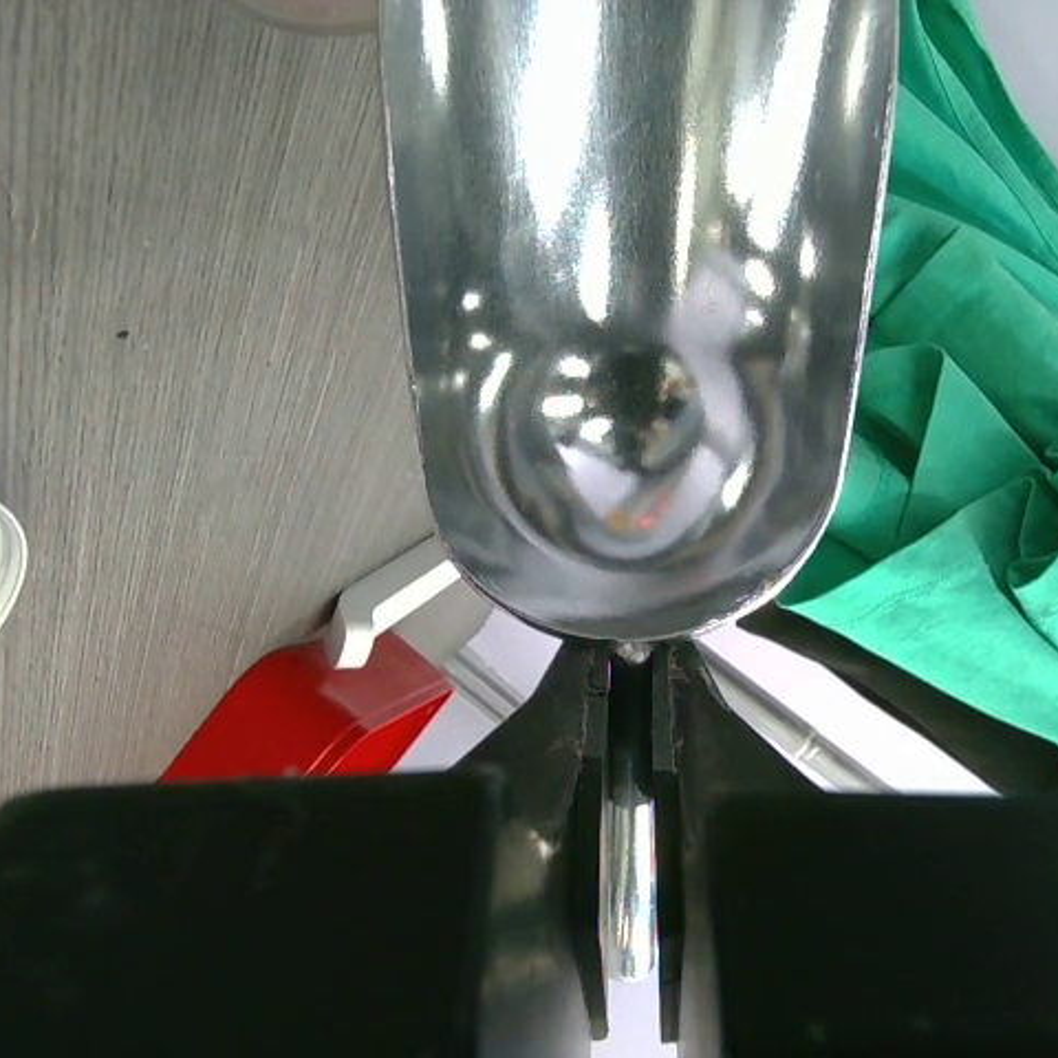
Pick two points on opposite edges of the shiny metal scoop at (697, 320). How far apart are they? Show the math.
Physical size ≈ 5.0 cm
Edge pixels: (408, 320), (862, 320)
Apparent size = 862 − 408 = 454 px
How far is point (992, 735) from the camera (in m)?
0.37
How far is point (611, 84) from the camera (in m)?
0.08
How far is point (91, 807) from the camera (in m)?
0.03
